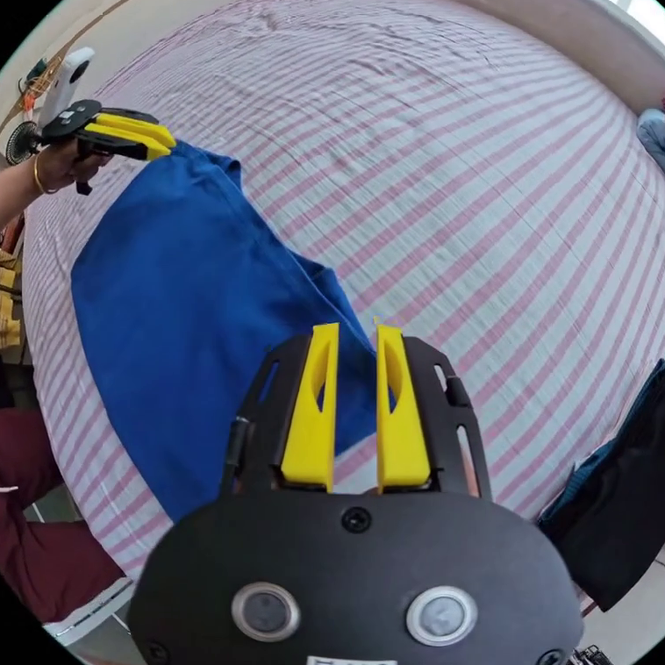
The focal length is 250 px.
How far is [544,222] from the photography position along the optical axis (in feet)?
0.838

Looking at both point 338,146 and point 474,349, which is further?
point 338,146

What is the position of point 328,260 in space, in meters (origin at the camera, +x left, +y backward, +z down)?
(0.006, -0.292, -0.088)

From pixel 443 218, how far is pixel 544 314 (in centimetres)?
18.5

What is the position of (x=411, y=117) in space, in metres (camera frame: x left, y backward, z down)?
(-0.121, -0.302, -0.357)

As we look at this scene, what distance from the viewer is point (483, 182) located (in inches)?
10.80

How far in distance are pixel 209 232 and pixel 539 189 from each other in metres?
0.505

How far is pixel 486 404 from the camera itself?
0.243 m

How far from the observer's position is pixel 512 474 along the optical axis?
22.5cm

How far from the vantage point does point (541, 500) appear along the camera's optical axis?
0.210 metres

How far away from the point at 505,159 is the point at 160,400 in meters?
0.622

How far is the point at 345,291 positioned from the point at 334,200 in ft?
0.419

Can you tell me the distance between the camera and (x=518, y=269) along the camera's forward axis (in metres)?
0.255

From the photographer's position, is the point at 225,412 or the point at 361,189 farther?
the point at 361,189

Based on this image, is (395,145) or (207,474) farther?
(395,145)

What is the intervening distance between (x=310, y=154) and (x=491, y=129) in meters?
0.322

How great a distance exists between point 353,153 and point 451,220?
17.3cm

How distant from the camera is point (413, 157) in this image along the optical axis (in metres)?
0.292

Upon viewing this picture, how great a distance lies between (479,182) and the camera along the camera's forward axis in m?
0.275

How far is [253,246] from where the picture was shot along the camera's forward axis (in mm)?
290

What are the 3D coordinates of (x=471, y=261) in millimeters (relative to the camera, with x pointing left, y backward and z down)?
(-170, -265, -88)
